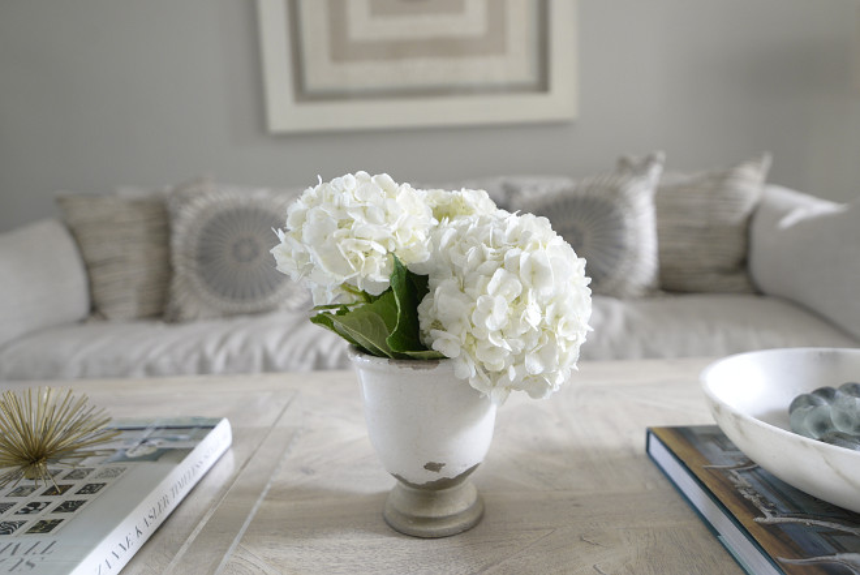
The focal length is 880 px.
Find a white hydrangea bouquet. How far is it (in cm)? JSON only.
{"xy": [439, 279], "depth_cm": 96.4}
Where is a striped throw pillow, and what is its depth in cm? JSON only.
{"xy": [708, 227], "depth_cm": 205.2}
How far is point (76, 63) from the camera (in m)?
2.552
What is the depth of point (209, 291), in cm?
201.9
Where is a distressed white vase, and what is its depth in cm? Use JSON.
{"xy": [426, 441], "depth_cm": 100.2}
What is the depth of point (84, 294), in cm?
210.2
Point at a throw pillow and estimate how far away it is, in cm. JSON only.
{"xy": [605, 223], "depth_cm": 198.9}
